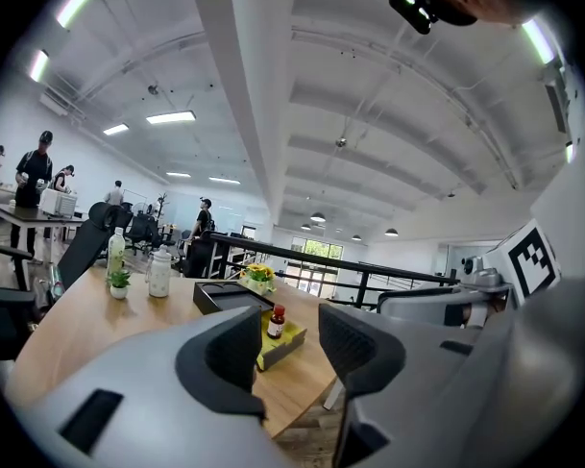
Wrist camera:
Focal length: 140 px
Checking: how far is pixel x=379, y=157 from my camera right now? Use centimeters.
313.9 cm

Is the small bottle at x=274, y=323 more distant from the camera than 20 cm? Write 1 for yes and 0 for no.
1

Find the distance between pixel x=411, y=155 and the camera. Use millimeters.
2657 mm

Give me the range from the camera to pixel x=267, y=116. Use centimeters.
151.1 cm

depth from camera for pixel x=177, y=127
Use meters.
2.773 m

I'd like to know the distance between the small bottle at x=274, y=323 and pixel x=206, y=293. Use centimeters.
24.8 cm

